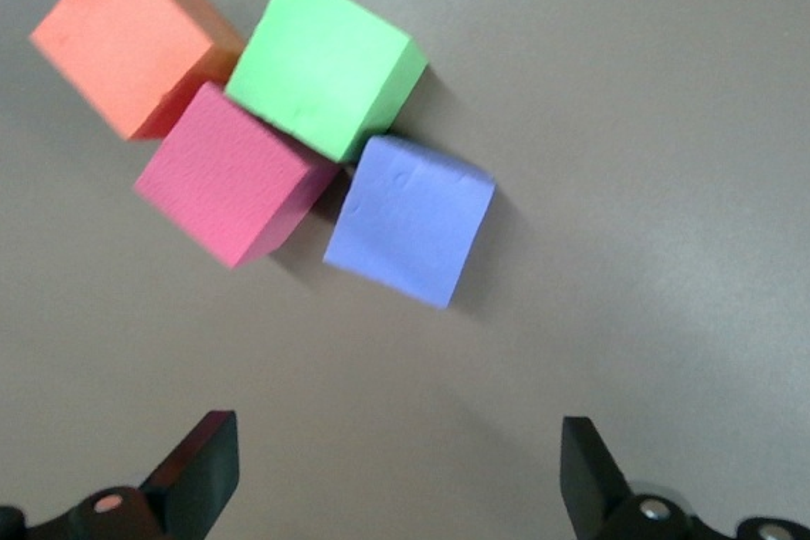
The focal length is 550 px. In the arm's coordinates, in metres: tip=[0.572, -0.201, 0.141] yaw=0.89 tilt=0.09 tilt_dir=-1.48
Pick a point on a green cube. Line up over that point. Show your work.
Green cube: pixel (327, 73)
Going straight down, the gripper lands at: (434, 306)
Gap right in the image ≈ -0.039 m
Gap up in the image ≈ 0.120 m
Image right, in the arm's axes = (cos(yaw), sin(yaw)) = (cos(0.89), sin(0.89)) = (0.629, 0.777)
Image up, in the arm's axes = (-sin(yaw), cos(yaw)) = (-0.777, 0.629)
Move = gap right · image right + gap up · image up = -0.039 · (0.629, 0.777) + 0.120 · (-0.777, 0.629) = (-0.118, 0.045) m
New position = tip + move = (0.572, -0.201) + (-0.118, 0.045) = (0.454, -0.156) m
Distance to move = √((-0.118)² + 0.045²) = 0.126 m
Lined up before moving (within 0.02 m)? 0.126 ≥ 0.02, so no
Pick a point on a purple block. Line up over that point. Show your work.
Purple block: pixel (417, 202)
Going straight down, the gripper lands at: (434, 306)
Gap right in the image ≈ -0.003 m
Gap up in the image ≈ 0.064 m
Image right, in the arm's axes = (cos(yaw), sin(yaw)) = (cos(0.89), sin(0.89)) = (0.629, 0.777)
Image up, in the arm's axes = (-sin(yaw), cos(yaw)) = (-0.777, 0.629)
Move = gap right · image right + gap up · image up = -0.003 · (0.629, 0.777) + 0.064 · (-0.777, 0.629) = (-0.052, 0.038) m
New position = tip + move = (0.572, -0.201) + (-0.052, 0.038) = (0.520, -0.163) m
Distance to move = √((-0.052)² + 0.038²) = 0.064 m
Lined up before moving (within 0.02 m)? 0.064 ≥ 0.02, so no
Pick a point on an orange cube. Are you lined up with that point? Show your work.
Orange cube: pixel (132, 34)
Going straight down, the gripper lands at: (434, 306)
Gap right in the image ≈ -0.125 m
Gap up in the image ≈ 0.139 m
Image right, in the arm's axes = (cos(yaw), sin(yaw)) = (cos(0.89), sin(0.89)) = (0.629, 0.777)
Image up, in the arm's axes = (-sin(yaw), cos(yaw)) = (-0.777, 0.629)
Move = gap right · image right + gap up · image up = -0.125 · (0.629, 0.777) + 0.139 · (-0.777, 0.629) = (-0.187, -0.010) m
New position = tip + move = (0.572, -0.201) + (-0.187, -0.010) = (0.385, -0.211) m
Distance to move = √((-0.187)² + (-0.010)²) = 0.187 m
Lined up (within 0.02 m)? 0.187 ≥ 0.02, so no
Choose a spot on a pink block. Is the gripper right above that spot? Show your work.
Pink block: pixel (236, 184)
Going straight down, the gripper lands at: (434, 306)
Gap right in the image ≈ -0.083 m
Gap up in the image ≈ 0.073 m
Image right, in the arm's axes = (cos(yaw), sin(yaw)) = (cos(0.89), sin(0.89)) = (0.629, 0.777)
Image up, in the arm's axes = (-sin(yaw), cos(yaw)) = (-0.777, 0.629)
Move = gap right · image right + gap up · image up = -0.083 · (0.629, 0.777) + 0.073 · (-0.777, 0.629) = (-0.109, -0.019) m
New position = tip + move = (0.572, -0.201) + (-0.109, -0.019) = (0.463, -0.220) m
Distance to move = √((-0.109)² + (-0.019)²) = 0.111 m
Lined up (within 0.02 m)? 0.111 ≥ 0.02, so no
